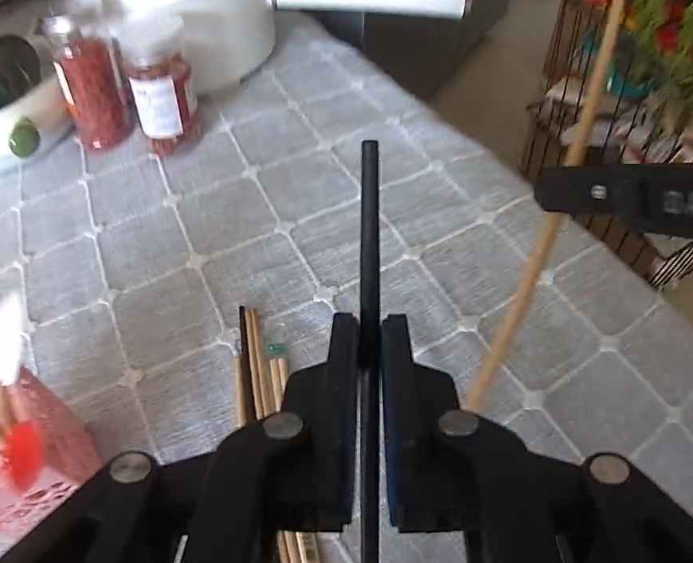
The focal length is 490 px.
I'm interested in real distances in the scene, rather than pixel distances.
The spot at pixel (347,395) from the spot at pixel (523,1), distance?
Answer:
166.6 centimetres
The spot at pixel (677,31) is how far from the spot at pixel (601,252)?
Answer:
21.2 centimetres
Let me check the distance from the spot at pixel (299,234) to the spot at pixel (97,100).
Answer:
22.6 centimetres
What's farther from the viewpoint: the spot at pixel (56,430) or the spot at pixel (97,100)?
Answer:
the spot at pixel (97,100)
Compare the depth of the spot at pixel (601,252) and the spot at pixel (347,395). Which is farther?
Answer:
the spot at pixel (601,252)
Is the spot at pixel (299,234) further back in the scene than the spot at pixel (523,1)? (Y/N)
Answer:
N
